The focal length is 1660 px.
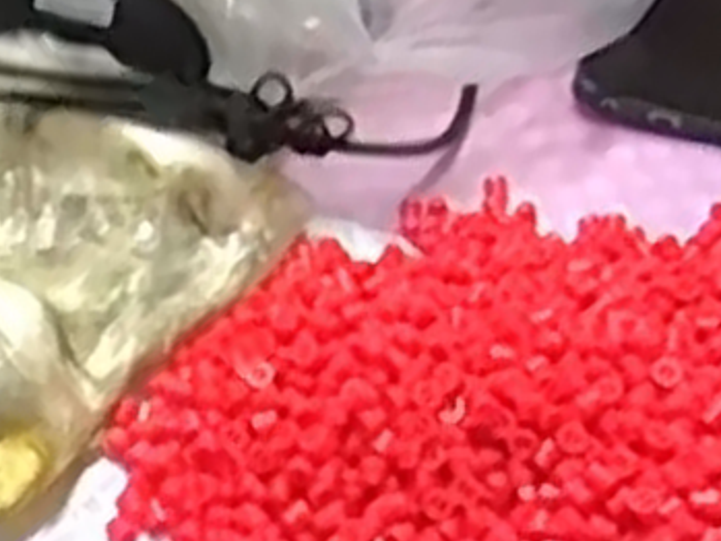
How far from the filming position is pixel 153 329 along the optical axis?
55.6 centimetres

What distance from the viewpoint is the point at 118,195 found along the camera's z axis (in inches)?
23.51

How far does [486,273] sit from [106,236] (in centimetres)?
13.7

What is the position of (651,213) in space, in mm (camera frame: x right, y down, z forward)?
(118, -23, 690)

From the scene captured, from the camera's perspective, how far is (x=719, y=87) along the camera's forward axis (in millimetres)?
779

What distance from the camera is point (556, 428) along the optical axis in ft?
1.77

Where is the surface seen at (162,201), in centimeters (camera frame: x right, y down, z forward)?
(-7.1, -2.5, 59.4)

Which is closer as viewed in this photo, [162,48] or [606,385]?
[606,385]

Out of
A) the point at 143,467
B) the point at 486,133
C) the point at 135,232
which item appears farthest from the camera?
the point at 486,133

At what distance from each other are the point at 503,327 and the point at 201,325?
10.4 cm

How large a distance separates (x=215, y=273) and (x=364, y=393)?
81 mm

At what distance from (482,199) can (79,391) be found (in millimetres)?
204

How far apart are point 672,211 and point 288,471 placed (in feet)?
0.76

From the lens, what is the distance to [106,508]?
20.72 inches

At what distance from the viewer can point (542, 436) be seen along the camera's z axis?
0.54 meters

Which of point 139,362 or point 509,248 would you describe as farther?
point 509,248

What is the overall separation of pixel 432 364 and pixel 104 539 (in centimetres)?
12.3

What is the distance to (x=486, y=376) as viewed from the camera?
0.55 m

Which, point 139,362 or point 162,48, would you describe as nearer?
point 139,362

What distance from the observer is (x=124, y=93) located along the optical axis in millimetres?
600

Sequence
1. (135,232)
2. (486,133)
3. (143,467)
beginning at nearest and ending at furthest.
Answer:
(143,467), (135,232), (486,133)

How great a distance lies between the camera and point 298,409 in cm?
54.9

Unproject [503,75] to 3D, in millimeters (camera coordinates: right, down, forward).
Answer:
(60, -82, 706)
